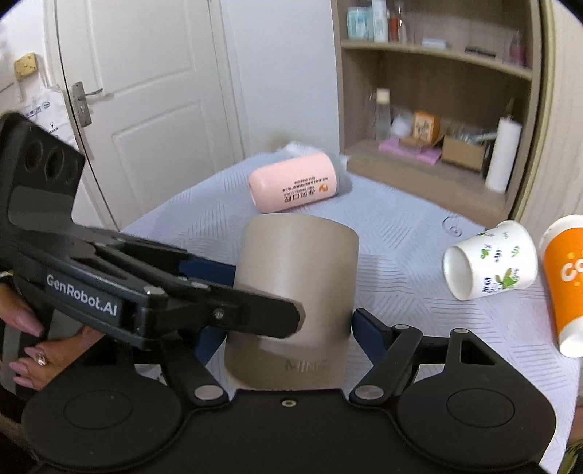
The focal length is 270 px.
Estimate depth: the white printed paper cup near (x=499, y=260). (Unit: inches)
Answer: About 7.1 inches.
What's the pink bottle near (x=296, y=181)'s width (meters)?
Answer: About 0.059 meters.
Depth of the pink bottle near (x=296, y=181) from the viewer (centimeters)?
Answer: About 31.5 centimeters.
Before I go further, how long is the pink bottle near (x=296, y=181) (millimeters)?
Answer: About 112 millimeters.
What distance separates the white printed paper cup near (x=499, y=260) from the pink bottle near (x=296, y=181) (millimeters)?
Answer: About 236 millimeters.
